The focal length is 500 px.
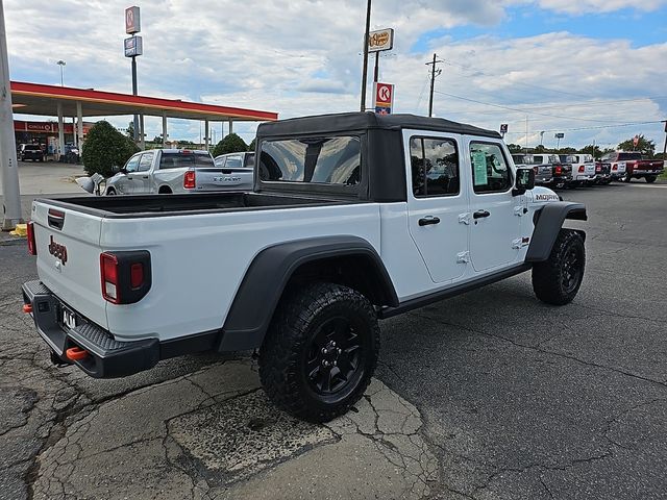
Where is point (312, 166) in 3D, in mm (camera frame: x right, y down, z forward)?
(-172, -677, 4051)

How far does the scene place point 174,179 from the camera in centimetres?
1168

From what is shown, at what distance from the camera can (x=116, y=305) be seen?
2357 mm

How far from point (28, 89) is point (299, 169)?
33.1 m

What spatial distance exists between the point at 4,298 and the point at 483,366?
5.00 metres

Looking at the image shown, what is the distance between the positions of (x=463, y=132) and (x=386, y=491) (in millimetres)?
2899

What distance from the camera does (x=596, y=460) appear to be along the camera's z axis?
279 cm

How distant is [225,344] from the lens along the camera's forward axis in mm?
2668

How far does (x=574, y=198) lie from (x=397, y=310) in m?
19.3

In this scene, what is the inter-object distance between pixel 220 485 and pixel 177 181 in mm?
9946

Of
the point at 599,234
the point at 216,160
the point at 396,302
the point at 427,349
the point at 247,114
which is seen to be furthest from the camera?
the point at 247,114

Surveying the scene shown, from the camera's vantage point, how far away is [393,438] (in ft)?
9.75

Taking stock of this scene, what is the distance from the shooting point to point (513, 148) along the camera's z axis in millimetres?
47625

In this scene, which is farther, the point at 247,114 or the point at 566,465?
the point at 247,114

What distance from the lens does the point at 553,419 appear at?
321 centimetres

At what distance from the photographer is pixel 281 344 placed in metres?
2.85

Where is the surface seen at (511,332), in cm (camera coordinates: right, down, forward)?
(169, 79, 477)

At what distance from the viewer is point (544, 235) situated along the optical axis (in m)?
5.16

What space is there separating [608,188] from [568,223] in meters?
16.5

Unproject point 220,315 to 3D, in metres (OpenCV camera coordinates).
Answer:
(-0.60, 0.35, 2.66)

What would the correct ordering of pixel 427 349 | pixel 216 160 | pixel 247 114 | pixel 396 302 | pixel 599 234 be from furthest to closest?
pixel 247 114, pixel 216 160, pixel 599 234, pixel 427 349, pixel 396 302

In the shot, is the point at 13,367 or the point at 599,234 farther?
the point at 599,234

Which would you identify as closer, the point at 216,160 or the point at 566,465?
the point at 566,465
